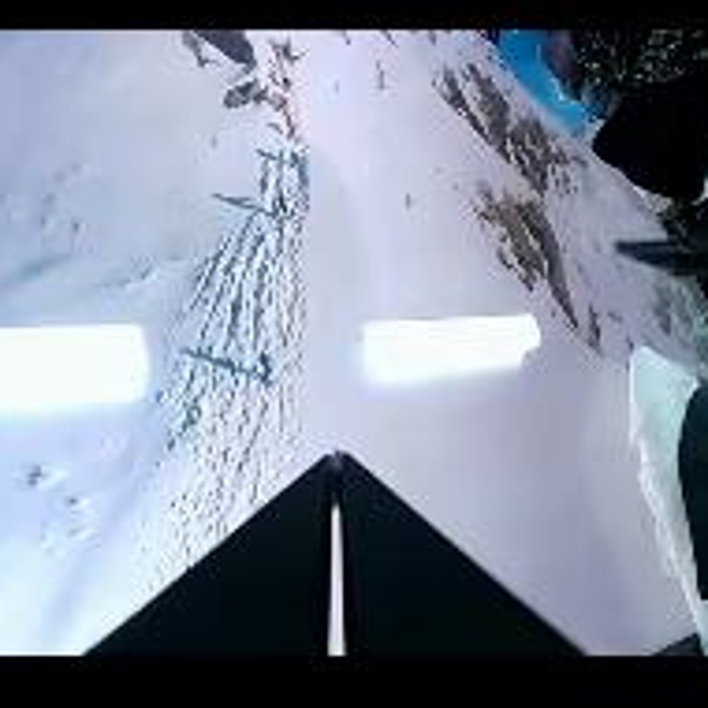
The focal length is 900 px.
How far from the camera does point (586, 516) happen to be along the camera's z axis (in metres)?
0.811

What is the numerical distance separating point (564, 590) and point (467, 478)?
131 millimetres

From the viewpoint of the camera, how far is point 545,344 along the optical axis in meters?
0.859

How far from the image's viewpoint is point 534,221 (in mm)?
933

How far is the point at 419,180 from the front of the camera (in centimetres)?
81.8

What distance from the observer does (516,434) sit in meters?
0.784

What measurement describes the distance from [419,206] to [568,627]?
14.92 inches

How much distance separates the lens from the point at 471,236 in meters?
0.843

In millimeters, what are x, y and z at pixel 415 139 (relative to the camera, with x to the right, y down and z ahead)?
(57, -199, 837)

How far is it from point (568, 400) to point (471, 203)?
0.209m

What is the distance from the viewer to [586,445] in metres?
0.845

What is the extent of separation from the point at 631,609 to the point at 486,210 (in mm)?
391

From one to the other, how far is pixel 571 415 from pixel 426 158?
0.276 meters

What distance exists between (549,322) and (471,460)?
0.207 meters

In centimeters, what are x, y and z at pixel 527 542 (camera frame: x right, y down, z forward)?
(14.3, 15.5, 74.6)

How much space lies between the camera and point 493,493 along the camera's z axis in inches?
29.09

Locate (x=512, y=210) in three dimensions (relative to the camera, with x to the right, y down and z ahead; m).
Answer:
(0.159, -0.144, 0.908)

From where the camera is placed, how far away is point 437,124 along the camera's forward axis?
0.870 meters
